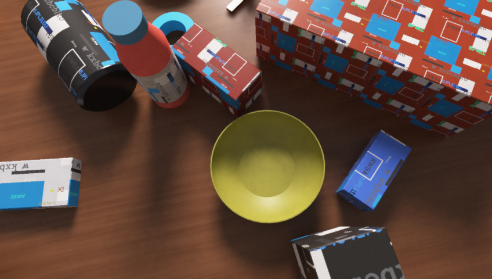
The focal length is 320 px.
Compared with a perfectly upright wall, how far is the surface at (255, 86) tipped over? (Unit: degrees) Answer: 0
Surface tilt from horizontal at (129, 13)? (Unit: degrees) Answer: 0
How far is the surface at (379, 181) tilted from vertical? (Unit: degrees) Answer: 90
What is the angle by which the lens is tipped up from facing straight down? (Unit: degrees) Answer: 16
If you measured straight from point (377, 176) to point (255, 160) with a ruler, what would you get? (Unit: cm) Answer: 11.8
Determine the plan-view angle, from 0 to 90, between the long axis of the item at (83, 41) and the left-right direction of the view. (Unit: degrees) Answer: 50
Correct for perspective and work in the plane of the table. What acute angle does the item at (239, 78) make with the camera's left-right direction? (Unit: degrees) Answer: 40
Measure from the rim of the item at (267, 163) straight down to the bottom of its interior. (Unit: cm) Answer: 2.8
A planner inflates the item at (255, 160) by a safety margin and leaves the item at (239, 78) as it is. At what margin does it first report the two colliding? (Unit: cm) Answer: 1.0
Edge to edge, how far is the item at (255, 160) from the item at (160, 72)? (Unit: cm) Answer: 6.5
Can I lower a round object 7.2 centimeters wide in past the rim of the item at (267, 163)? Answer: yes
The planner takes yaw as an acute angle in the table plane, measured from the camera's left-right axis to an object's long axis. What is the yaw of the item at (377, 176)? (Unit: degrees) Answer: 54
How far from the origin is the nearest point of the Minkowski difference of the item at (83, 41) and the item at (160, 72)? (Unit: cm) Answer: 0.7
